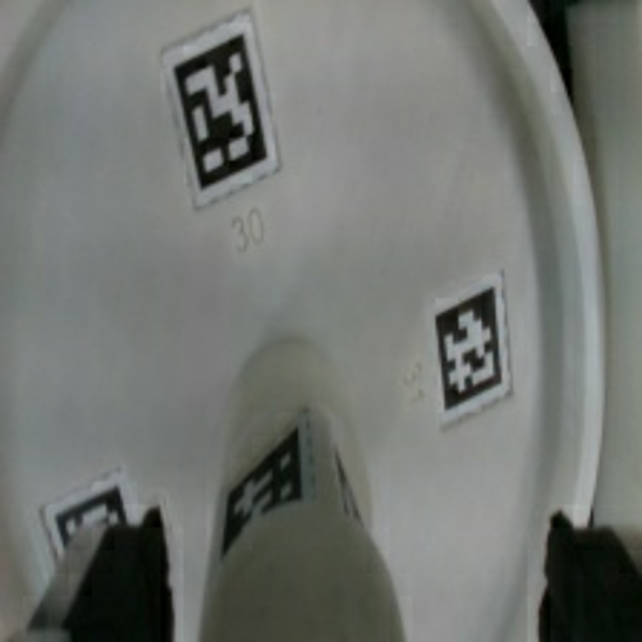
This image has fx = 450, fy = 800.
camera range to the spot at pixel x=325, y=32: 129 mm
the spot at pixel x=12, y=442 distance from viewpoint: 135 mm
farther of the spot at pixel x=7, y=477 and the spot at pixel x=310, y=557: The spot at pixel x=7, y=477
the spot at pixel x=566, y=136 depth from viewpoint: 133 mm
sensor-to-spot at pixel x=606, y=118 distance: 130 mm
viewer distance to the spot at pixel x=359, y=328: 147 mm
